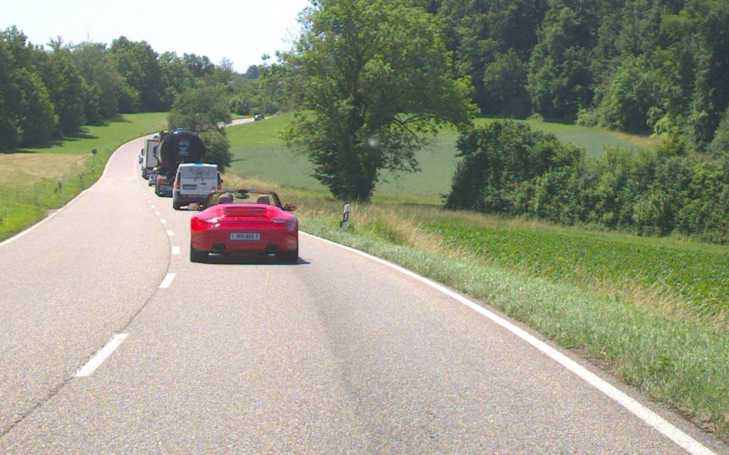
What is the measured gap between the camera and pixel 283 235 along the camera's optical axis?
3337cm

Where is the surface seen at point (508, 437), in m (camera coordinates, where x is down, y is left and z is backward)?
(1.22, -0.85, -11.92)

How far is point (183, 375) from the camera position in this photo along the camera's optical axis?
50.0ft

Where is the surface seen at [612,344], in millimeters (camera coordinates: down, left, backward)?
(1006, -2139, -17589)

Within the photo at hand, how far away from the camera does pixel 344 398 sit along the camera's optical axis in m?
13.8

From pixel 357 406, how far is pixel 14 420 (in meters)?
2.26

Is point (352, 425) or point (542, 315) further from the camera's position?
point (542, 315)

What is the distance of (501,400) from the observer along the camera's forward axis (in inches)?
543

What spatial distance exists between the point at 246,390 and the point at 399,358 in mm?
2672

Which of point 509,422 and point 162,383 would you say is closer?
point 509,422

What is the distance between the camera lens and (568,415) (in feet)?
42.4

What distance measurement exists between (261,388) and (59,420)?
2.16 metres

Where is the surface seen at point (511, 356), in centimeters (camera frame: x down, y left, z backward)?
(108, -123, -1709)

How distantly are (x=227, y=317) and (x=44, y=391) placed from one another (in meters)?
7.07

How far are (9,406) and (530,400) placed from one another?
3.46 meters

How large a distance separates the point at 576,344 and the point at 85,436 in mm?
7186

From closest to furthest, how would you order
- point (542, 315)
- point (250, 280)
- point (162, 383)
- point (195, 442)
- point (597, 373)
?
point (195, 442) < point (162, 383) < point (597, 373) < point (542, 315) < point (250, 280)

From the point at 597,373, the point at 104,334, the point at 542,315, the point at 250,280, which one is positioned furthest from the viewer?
the point at 250,280

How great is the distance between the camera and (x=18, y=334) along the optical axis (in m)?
19.3

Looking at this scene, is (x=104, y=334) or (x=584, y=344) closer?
(x=584, y=344)

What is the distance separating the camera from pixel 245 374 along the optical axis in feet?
50.4

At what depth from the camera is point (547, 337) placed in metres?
19.0

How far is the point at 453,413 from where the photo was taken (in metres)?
12.9
